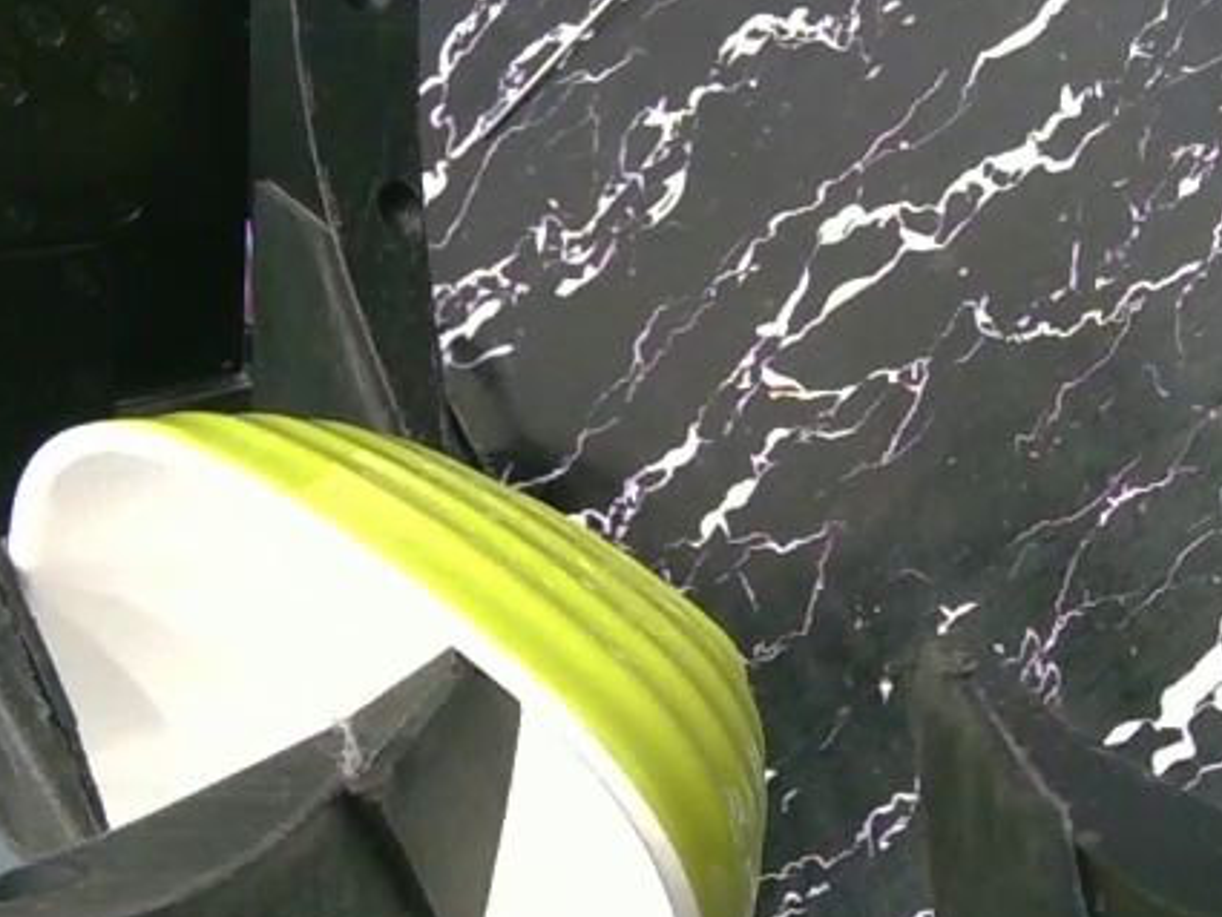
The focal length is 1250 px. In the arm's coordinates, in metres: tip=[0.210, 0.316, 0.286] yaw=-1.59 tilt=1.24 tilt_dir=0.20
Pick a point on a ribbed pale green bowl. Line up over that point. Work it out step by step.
Ribbed pale green bowl: pixel (533, 576)
Spot straight below the gripper: (709, 657)
Offset right in the image: about 0.000 m
Offset up in the image: about 0.003 m
Image right, in the arm's axes = (cos(yaw), sin(yaw)) = (cos(-1.59), sin(-1.59)) = (-0.019, -1.000)
Image up, in the arm's axes = (-sin(yaw), cos(yaw)) = (1.000, -0.019)
Move = offset right * image right + offset up * image up = 0.000 * (-0.019, -1.000) + 0.003 * (1.000, -0.019) = (0.003, 0.000) m
Goal = tip + move = (0.210, 0.316) + (0.003, 0.000) = (0.213, 0.316) m
Length of the move = sqrt(0.003^2 + 0.000^2) = 0.003 m
Lined up to begin with (within 0.02 m)? 0.003 < 0.02, so yes
